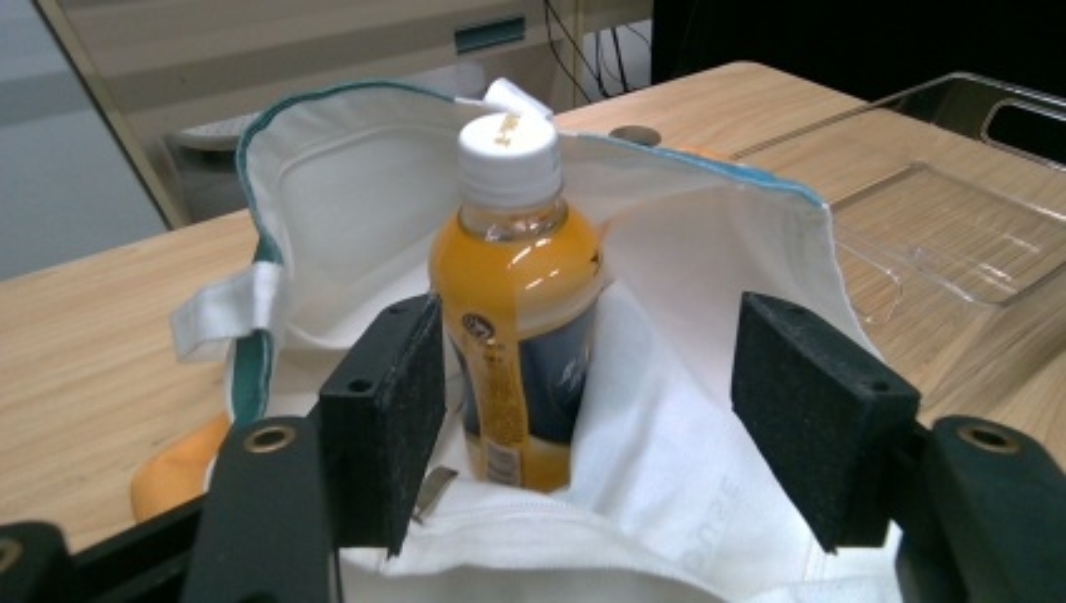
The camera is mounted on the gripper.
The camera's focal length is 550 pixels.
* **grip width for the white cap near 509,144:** 0.029 metres
